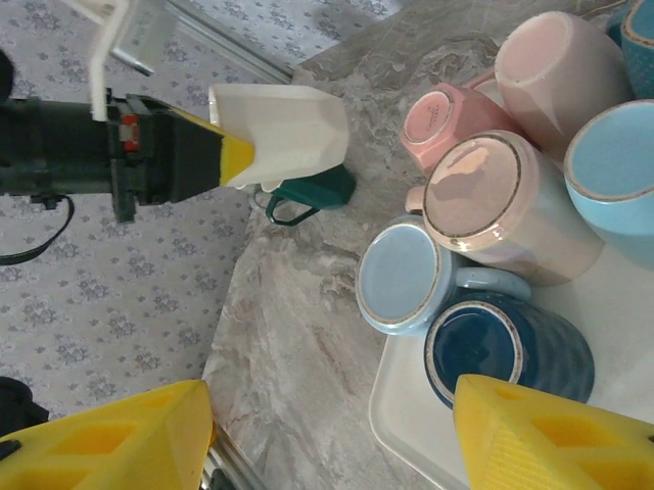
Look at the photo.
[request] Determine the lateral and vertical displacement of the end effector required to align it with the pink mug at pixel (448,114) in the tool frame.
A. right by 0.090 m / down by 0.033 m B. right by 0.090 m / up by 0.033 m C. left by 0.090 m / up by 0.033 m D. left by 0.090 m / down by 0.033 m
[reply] B
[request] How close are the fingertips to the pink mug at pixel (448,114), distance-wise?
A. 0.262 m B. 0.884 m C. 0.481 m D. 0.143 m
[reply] A
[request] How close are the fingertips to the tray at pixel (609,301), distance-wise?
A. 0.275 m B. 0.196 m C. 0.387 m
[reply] A
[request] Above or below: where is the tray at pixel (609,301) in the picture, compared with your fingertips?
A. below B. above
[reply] B
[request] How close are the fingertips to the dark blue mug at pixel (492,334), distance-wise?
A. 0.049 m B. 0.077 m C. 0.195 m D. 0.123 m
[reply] C
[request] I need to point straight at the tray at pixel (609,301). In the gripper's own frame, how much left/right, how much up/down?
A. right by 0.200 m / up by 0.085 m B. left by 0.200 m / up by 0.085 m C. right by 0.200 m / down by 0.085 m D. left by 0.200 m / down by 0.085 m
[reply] C
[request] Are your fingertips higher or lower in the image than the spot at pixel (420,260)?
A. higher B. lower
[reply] B
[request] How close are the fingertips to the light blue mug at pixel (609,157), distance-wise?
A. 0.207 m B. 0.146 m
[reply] A
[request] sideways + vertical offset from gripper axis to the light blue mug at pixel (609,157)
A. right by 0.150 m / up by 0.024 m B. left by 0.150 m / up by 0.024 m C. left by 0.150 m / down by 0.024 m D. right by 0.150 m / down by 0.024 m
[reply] A
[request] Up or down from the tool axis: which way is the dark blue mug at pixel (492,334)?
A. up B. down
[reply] B
